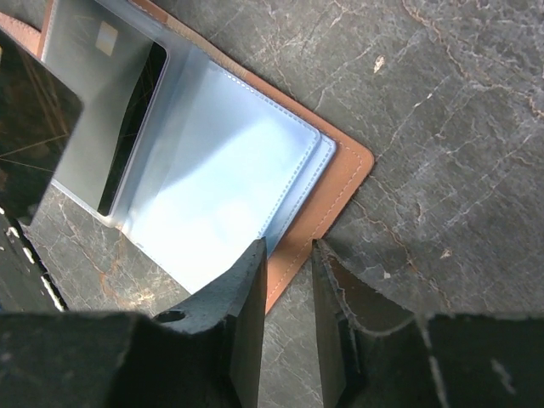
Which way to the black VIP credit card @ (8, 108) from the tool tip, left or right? My answer: left.
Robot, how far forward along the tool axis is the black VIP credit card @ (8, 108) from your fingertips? 0.010 meters from the fingertips.
